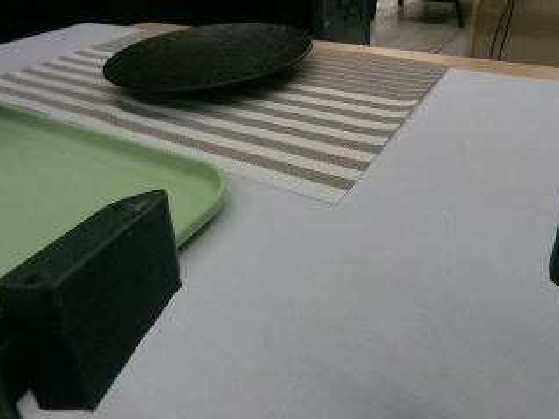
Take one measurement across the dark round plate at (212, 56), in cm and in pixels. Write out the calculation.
Physical size ≈ 20.4 cm
Edges: (103, 68), (311, 45)
Apparent size = √((311 − 103)² + (68 − 45)²) = 209 px
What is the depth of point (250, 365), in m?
0.15
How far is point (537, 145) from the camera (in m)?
0.26
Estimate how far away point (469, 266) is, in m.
0.18
